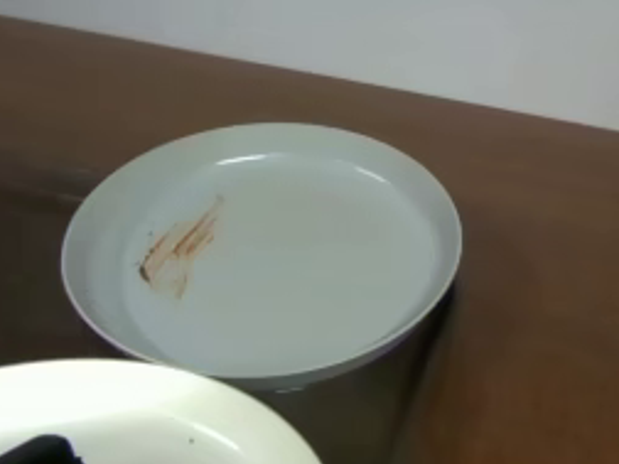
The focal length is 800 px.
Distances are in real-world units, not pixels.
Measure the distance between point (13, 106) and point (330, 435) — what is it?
1.237 feet

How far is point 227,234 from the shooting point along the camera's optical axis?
43.2 centimetres

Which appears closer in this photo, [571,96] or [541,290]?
[541,290]

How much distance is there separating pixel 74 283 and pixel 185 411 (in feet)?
0.311

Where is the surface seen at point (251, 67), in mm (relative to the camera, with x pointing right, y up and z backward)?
(-45, 137, -677)

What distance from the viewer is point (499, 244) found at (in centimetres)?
45.3

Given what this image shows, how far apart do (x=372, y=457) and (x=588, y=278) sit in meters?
0.176

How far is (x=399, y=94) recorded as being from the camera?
2.086 ft

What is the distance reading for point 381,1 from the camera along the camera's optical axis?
61.3cm

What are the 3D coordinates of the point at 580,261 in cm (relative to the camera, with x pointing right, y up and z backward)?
(15.5, -1.7, -43.8)

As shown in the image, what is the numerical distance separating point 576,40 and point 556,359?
11.71 inches

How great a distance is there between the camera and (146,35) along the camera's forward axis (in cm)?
71.2

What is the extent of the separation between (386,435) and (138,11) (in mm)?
491

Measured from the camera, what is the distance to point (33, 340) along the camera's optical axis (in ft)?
1.257

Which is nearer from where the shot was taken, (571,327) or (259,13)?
(571,327)

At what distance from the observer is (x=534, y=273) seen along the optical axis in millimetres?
429

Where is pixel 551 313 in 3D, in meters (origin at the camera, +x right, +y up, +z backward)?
(0.125, -0.042, -0.399)

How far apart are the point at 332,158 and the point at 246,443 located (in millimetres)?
204

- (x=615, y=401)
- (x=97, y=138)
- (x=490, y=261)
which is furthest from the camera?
(x=97, y=138)

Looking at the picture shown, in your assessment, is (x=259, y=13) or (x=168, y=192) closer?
(x=168, y=192)

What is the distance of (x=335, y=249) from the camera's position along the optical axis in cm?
42.5

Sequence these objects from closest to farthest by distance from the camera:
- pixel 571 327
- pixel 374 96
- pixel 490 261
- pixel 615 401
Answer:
pixel 615 401
pixel 571 327
pixel 490 261
pixel 374 96

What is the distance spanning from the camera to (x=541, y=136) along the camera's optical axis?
0.579 meters
